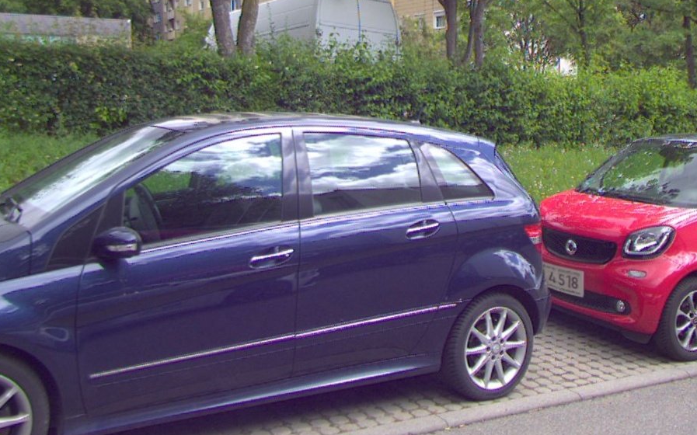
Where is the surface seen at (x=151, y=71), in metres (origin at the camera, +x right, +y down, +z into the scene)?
(-2.51, -1.80, 9.72)

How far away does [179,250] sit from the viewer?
11.8 ft

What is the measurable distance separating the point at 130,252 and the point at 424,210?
1.63m

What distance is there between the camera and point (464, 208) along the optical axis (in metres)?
4.41

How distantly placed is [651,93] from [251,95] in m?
9.20

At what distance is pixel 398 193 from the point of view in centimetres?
470

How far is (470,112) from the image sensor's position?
13.1 meters

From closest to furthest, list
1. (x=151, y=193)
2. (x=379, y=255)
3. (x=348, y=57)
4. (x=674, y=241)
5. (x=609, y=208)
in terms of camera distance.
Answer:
(x=379, y=255) → (x=151, y=193) → (x=674, y=241) → (x=609, y=208) → (x=348, y=57)

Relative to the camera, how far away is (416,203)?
4.17m

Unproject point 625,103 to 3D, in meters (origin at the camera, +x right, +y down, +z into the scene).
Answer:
(5.65, -2.24, 15.34)

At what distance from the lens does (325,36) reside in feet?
38.9

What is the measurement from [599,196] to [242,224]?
3.32m

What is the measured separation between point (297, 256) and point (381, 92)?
827 centimetres

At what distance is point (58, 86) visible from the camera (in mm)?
9411

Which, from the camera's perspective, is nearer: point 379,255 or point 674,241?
point 379,255

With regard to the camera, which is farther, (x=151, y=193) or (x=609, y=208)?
(x=609, y=208)

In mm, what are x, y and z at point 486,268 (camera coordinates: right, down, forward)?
(821, 287, 4564)

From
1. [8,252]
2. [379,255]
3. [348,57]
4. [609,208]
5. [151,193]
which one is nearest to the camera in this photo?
[8,252]

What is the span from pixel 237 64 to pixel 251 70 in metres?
0.22

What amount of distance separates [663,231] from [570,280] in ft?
2.52

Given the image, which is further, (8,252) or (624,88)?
(624,88)

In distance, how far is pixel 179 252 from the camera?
3.56 m

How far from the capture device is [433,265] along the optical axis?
4.27 m
